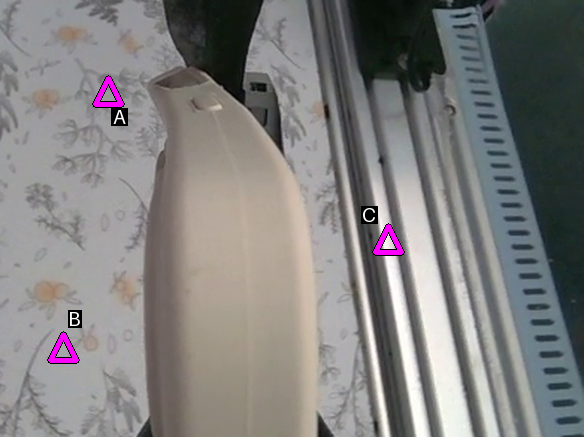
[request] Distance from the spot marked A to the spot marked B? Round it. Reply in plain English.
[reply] Just about 7 inches.
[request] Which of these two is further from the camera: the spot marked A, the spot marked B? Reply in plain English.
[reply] the spot marked A
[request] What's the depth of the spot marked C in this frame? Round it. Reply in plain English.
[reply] It's roughly 18 inches from the lens.
